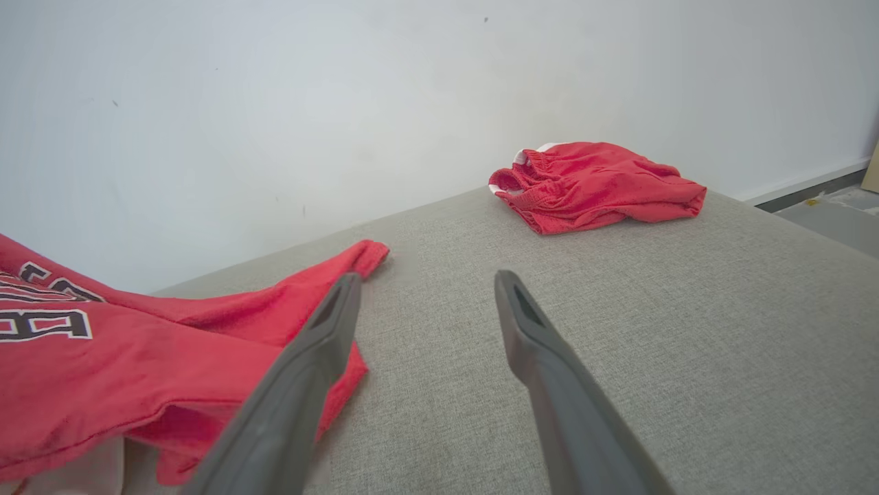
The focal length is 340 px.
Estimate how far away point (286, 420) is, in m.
0.064
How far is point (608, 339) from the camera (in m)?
0.203
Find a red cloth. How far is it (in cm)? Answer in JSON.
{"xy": [575, 186], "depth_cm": 28.9}
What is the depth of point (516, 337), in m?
0.087
